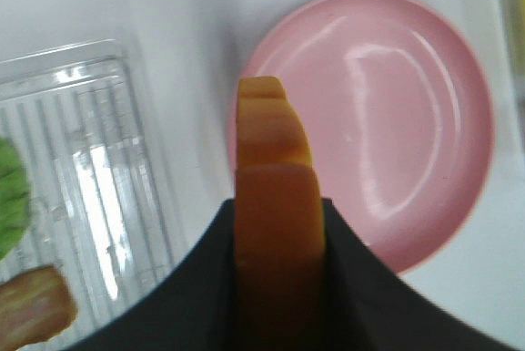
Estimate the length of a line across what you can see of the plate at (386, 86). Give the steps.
Real span ≈ 19.9 cm
Edge pixels: (314, 1), (464, 219)
Apparent span = √((464 - 314)² + (219 - 1)²) = 265 px
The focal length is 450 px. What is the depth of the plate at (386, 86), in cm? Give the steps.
Depth = focal length × real span / apparent span = 450 × 19.9 / 265 = 33.8 cm
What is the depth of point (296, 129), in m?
0.10
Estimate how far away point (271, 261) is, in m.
0.08
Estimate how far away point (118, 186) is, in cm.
30.7
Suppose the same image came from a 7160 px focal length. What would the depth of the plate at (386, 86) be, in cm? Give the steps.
Depth = focal length × real span / apparent span = 7160 × 19.9 / 265 = 537.7 cm
